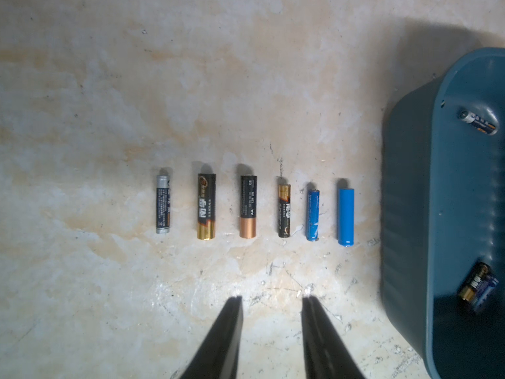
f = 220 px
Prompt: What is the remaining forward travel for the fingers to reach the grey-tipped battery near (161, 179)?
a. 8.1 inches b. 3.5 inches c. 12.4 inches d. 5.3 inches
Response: b

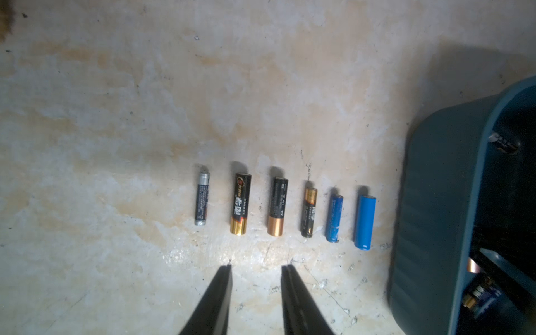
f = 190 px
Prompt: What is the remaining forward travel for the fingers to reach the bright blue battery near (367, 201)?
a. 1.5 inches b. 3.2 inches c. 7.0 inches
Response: b

